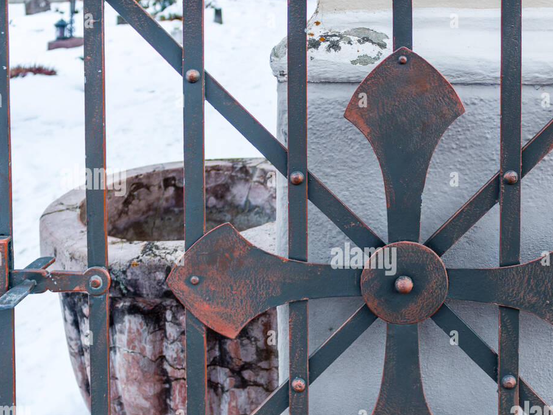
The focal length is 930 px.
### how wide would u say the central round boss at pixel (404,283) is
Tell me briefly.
3.6 in wide.

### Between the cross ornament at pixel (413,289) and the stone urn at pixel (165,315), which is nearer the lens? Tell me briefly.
The cross ornament, it seems.

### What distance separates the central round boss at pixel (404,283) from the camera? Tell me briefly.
Somewhere near 38.9 in.

